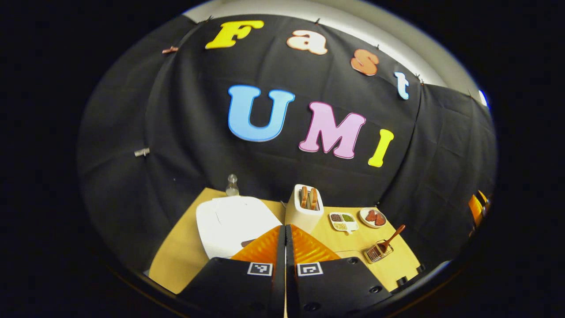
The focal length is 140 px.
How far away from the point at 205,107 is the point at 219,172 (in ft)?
1.36

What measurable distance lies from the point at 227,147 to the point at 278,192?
41.9 centimetres

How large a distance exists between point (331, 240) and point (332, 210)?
276 millimetres

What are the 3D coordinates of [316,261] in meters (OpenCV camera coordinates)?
(0.023, 0.079, 0.073)

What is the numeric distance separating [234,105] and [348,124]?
622mm

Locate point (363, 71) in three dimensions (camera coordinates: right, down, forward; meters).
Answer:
(0.482, -0.619, 0.581)

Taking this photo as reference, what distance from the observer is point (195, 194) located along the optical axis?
75.9 centimetres

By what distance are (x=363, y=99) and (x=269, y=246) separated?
883 millimetres

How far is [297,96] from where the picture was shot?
0.64 meters

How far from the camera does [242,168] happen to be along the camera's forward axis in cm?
73.9

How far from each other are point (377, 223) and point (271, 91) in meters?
1.01

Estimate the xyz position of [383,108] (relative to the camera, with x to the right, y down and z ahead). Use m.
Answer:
(0.647, -0.388, 0.678)

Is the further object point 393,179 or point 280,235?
point 393,179

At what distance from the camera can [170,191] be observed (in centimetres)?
70.7

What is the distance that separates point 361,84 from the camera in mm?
615

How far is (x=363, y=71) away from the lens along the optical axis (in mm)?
580

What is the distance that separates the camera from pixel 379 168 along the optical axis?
846mm

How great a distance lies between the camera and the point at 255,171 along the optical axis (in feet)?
2.48

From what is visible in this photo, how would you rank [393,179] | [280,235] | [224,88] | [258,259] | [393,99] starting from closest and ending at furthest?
[258,259] < [280,235] < [224,88] < [393,99] < [393,179]

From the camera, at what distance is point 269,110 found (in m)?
0.65

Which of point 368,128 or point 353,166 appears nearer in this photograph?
point 368,128

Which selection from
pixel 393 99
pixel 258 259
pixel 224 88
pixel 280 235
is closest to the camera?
pixel 258 259
